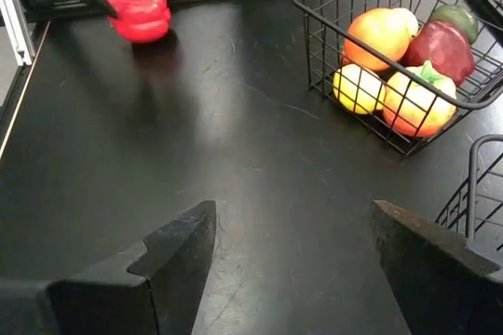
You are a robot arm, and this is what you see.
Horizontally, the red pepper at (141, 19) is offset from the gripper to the left.
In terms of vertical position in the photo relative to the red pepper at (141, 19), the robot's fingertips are further down.
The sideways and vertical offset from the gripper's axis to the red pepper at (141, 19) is 19.6 centimetres left and 10.0 centimetres up.
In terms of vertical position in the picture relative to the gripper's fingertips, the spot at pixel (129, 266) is further down.
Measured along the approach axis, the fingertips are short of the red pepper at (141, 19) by 37.6 centimetres.
